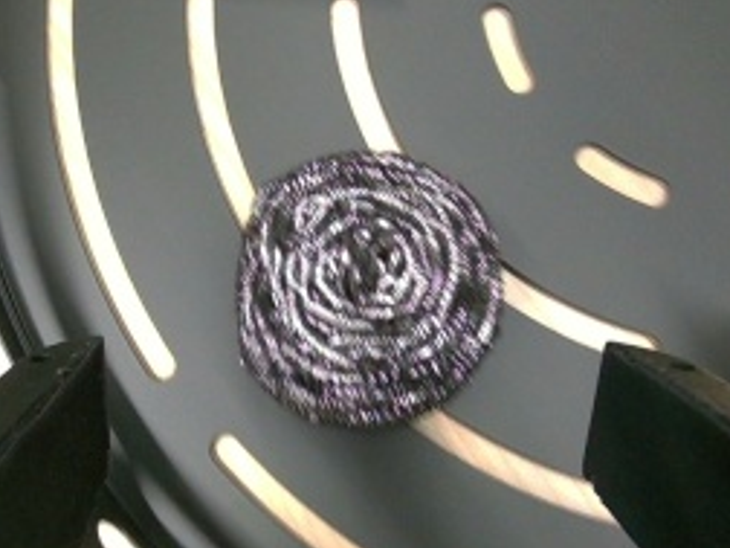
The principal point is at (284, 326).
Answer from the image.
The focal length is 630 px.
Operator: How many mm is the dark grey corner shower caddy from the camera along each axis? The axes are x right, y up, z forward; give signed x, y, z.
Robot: (93, 72, 162)
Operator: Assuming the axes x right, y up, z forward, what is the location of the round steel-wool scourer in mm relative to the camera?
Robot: (17, 8, 124)
